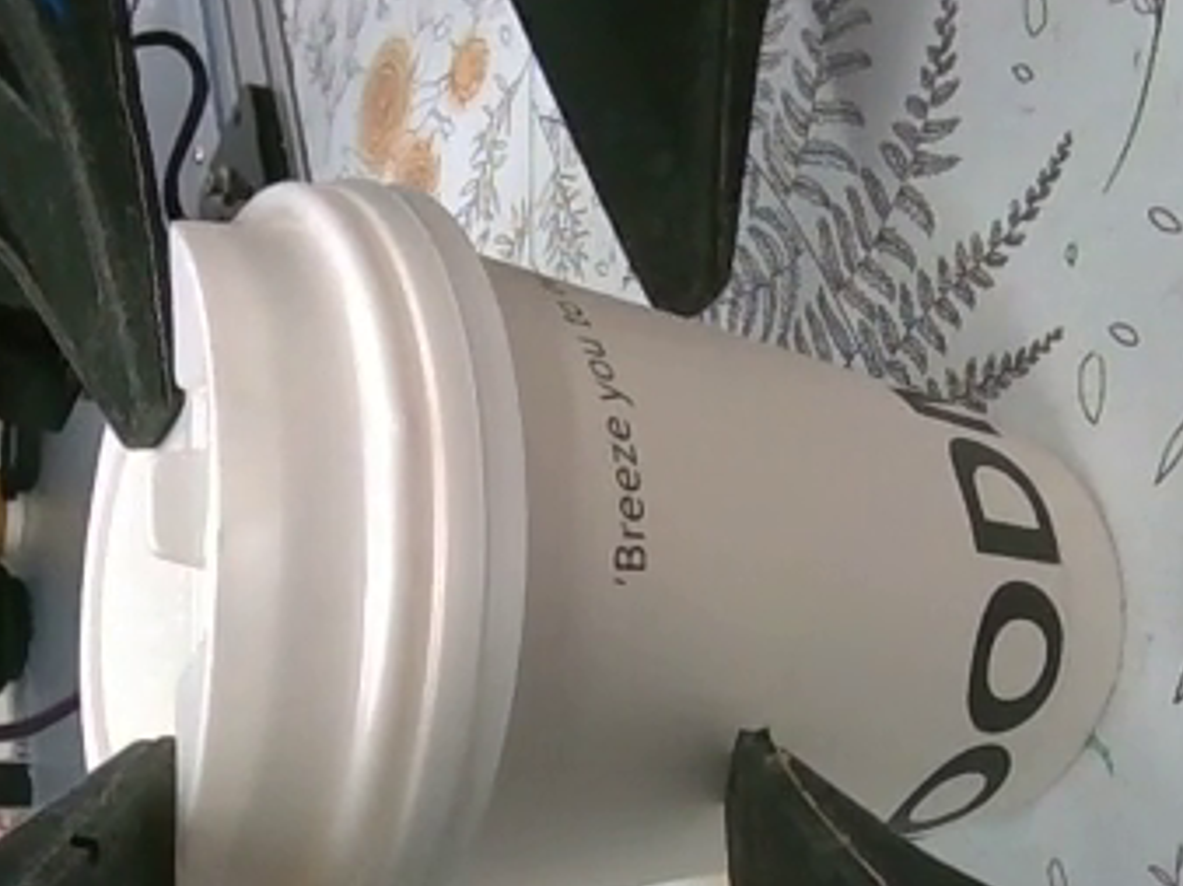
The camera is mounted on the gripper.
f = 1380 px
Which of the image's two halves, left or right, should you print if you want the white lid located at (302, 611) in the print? Left.
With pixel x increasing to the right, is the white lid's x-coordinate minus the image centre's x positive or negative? Negative.
